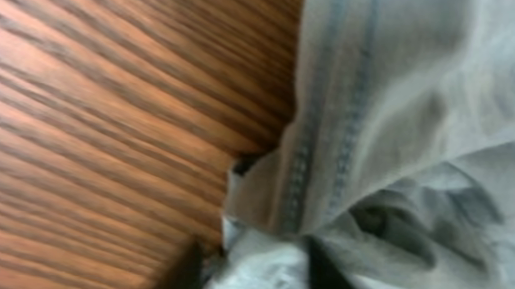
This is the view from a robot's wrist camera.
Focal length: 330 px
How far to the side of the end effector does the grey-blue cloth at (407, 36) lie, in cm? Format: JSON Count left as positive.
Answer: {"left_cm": -3.2}
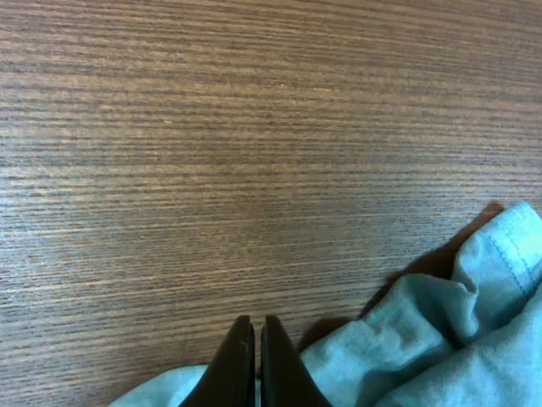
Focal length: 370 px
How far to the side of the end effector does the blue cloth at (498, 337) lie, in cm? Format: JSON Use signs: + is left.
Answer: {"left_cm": -7.7}
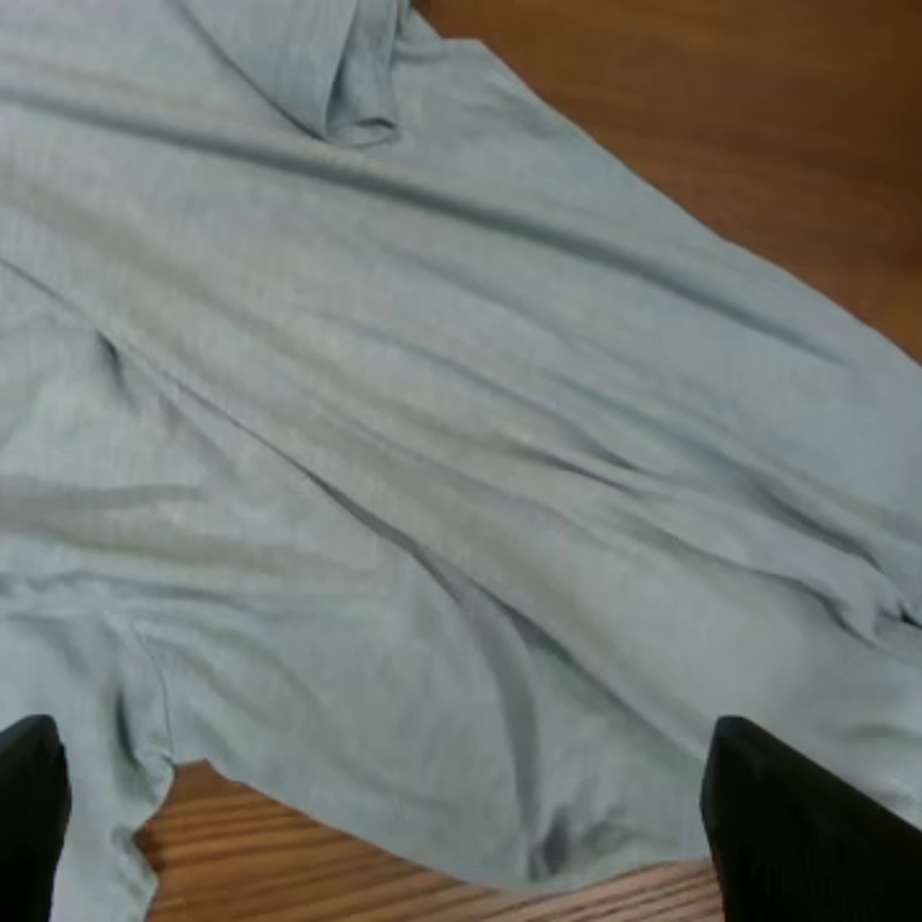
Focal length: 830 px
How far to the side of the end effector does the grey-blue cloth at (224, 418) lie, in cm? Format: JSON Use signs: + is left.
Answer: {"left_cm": 6.2}
